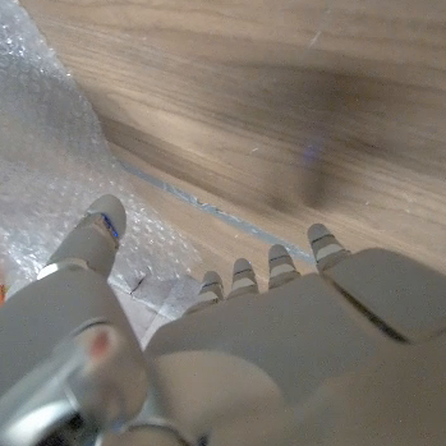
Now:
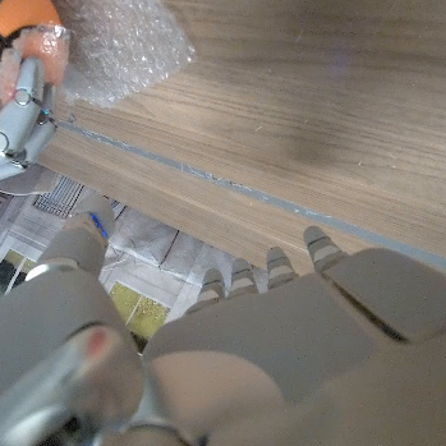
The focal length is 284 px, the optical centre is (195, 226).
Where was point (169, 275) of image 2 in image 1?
[141, 304]
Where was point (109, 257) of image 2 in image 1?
hidden
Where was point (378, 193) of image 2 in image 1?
[385, 240]
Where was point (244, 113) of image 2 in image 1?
[240, 130]
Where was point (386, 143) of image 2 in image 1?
[403, 182]
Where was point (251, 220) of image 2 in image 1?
[235, 254]
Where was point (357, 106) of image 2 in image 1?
[374, 133]
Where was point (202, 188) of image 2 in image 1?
[185, 212]
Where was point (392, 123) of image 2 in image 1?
[415, 158]
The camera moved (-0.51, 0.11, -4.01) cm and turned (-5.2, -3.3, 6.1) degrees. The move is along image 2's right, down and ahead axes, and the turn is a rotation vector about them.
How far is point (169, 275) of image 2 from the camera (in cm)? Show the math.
Match in image 1: (141, 304)
Lens distortion: small, but non-square pixels can throw off triangulation
Depth ≈ 59.6 cm
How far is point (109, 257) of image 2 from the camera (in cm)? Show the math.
Match in image 1: hidden, so can't triangulate
Depth ≈ 66.5 cm
